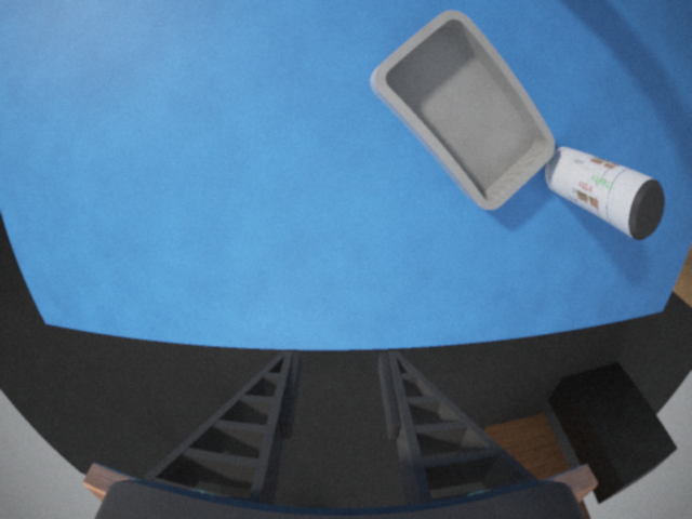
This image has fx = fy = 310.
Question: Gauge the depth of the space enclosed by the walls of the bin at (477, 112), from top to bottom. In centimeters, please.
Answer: roughly 2.6 centimeters

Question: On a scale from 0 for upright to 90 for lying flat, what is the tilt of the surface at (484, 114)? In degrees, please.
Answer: roughly 90°

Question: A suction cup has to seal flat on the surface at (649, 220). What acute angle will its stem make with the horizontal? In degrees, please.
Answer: roughly 90°

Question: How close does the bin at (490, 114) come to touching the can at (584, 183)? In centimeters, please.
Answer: roughly 2.0 centimeters

